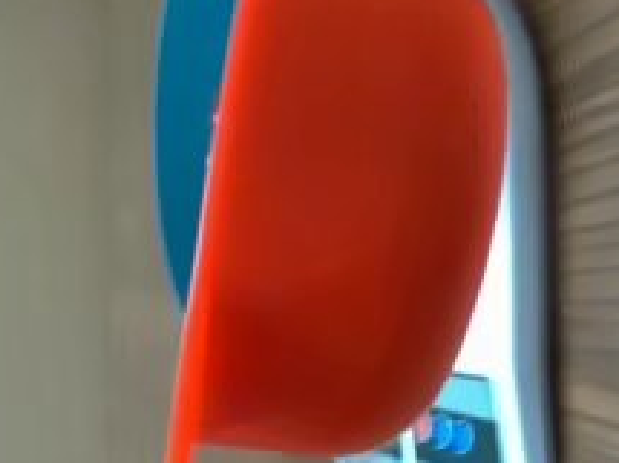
The camera sees the point at (50, 27) at a depth of 43 inches.
The camera depth at the point at (375, 312) is 4 inches.
Along the camera's viewing axis, the point at (1, 168) is 42 inches out.
The point at (53, 7) is at a depth of 43 inches.
